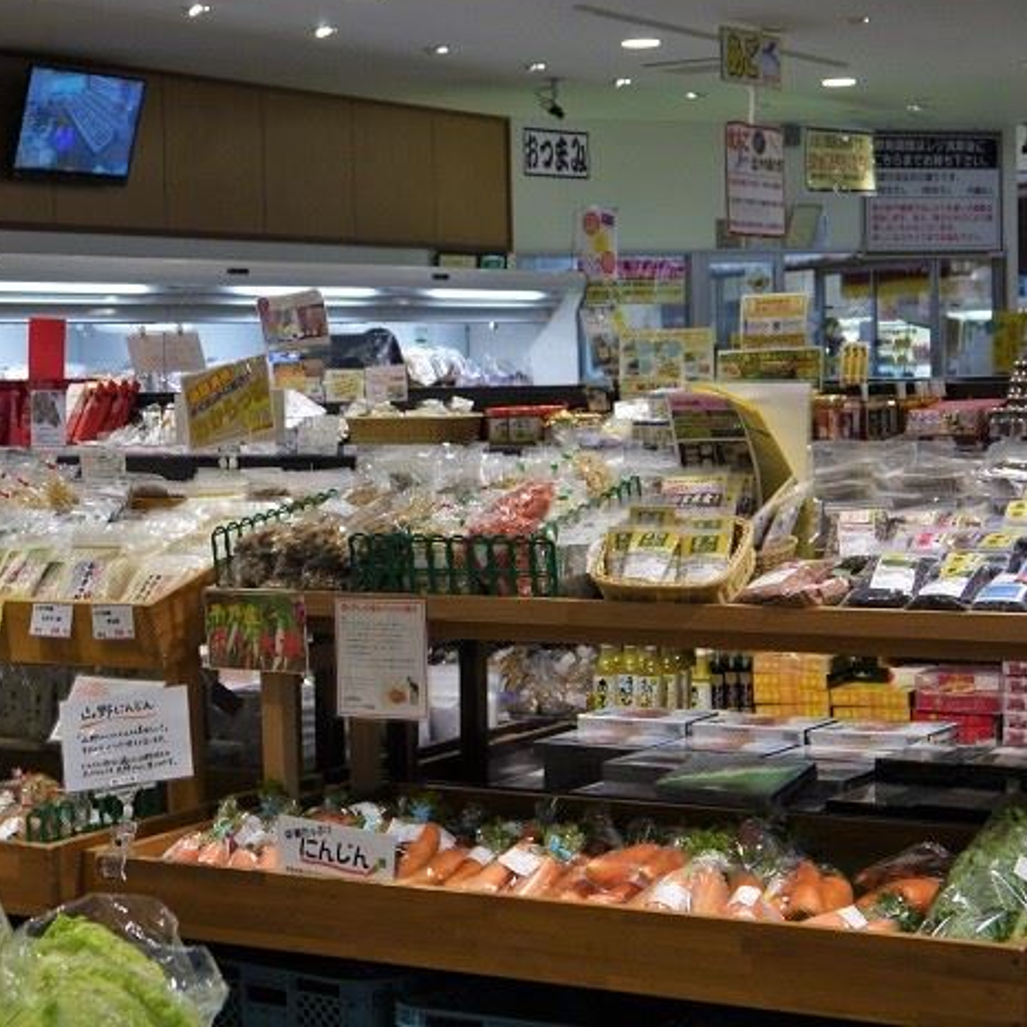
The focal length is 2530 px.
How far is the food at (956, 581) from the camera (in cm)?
438.7
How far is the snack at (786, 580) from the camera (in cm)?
450.6
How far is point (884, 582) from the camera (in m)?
4.422
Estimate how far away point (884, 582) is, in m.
4.422
